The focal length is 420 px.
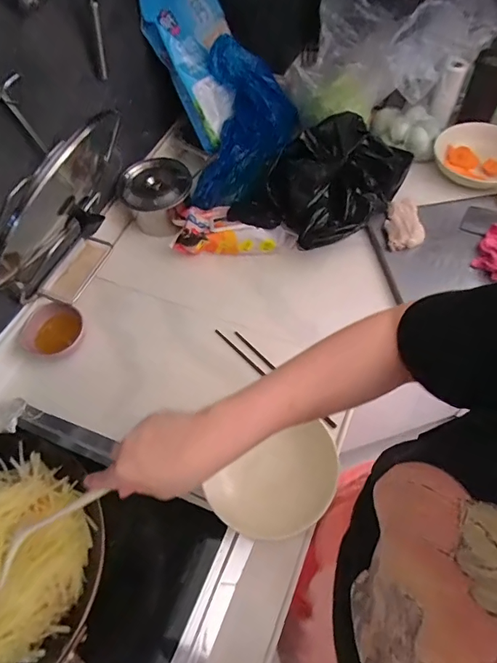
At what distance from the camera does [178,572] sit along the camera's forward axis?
0.714 meters

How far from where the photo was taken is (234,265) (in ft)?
2.809

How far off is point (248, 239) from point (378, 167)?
0.296 meters

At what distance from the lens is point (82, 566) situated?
52.6 cm

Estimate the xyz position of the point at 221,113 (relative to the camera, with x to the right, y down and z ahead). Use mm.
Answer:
(-61, -485, 940)

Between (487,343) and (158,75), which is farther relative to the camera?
(158,75)

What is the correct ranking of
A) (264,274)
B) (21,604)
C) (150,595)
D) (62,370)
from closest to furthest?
(21,604) → (150,595) → (62,370) → (264,274)

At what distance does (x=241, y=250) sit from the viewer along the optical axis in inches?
33.80

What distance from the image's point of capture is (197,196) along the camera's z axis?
0.906 m

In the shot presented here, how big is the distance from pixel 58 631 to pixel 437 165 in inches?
40.85

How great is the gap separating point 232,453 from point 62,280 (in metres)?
0.571

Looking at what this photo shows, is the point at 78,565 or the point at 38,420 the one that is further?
the point at 38,420

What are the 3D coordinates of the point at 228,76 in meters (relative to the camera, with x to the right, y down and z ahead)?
(-0.043, -0.552, 0.917)

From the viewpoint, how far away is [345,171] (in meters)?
0.827

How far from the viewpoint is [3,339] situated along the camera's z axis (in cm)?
76.4

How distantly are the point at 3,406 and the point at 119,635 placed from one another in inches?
16.33

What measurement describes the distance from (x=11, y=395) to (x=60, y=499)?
27.9cm

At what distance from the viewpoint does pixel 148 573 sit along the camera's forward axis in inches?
27.51

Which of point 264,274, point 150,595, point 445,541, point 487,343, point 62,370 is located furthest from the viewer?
point 264,274

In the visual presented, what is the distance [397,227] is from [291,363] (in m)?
0.559

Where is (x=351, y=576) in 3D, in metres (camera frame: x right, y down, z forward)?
(0.103, 0.245, 0.422)

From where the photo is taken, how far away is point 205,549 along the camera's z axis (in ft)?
2.426

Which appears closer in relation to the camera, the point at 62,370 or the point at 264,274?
the point at 62,370
